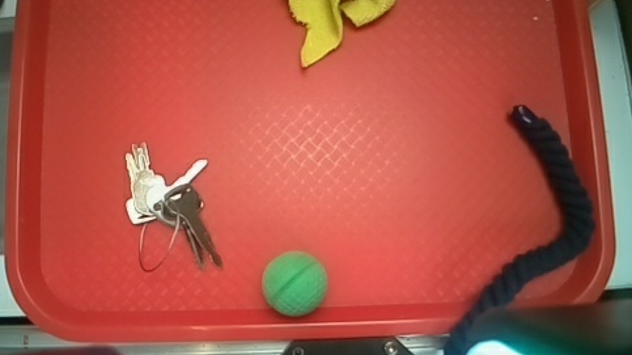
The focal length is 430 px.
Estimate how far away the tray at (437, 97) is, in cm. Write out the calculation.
True size ≈ 45.4 cm
Edges: (9, 129), (600, 116)
Size in the image = √((600 − 9)² + (129 − 116)²) = 591 px
Distance = focal length × true size ÷ size in the image = 430 × 45.4 ÷ 591 = 33.0 cm
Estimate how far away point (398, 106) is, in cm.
33.6
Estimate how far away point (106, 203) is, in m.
0.33
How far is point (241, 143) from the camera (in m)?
0.33
